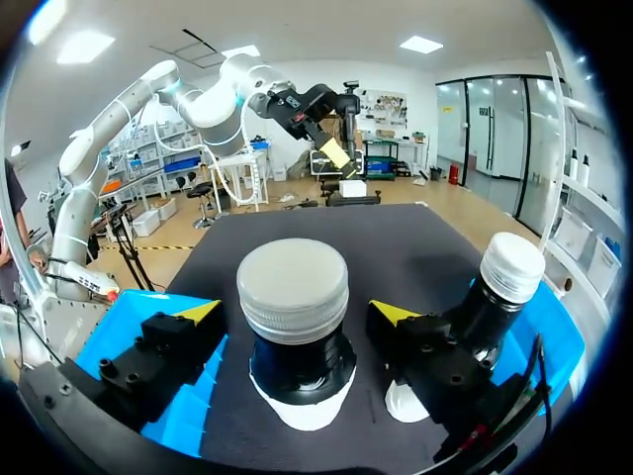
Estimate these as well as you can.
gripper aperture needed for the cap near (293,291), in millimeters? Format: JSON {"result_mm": 40}
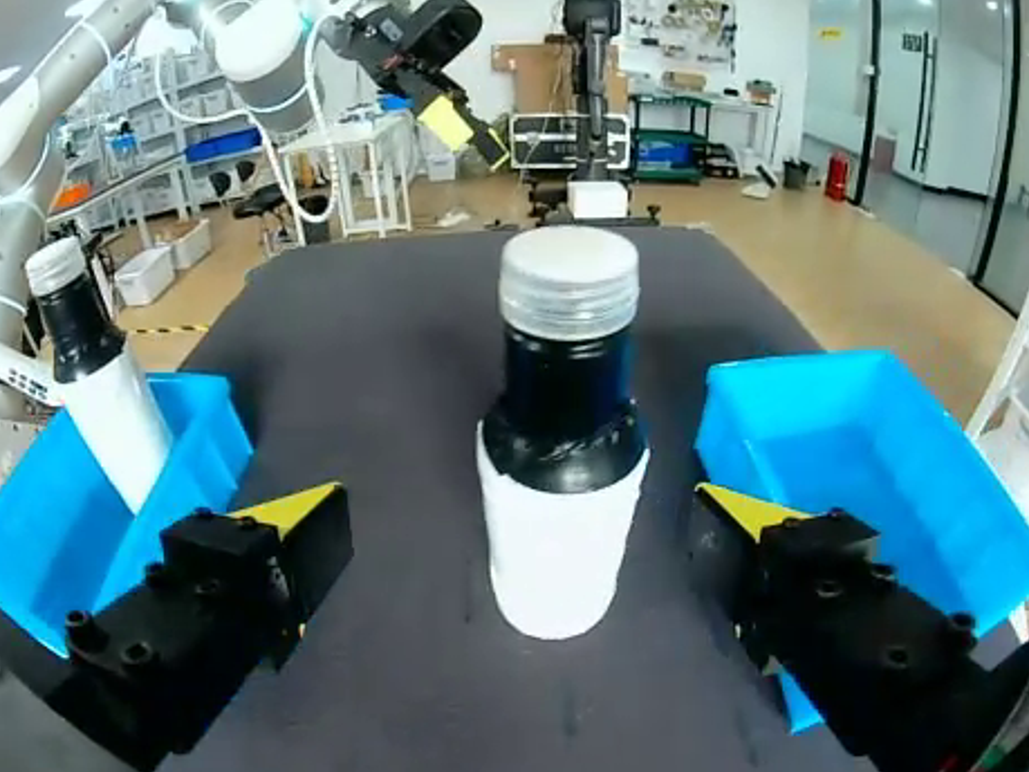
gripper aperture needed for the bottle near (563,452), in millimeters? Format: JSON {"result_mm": 56}
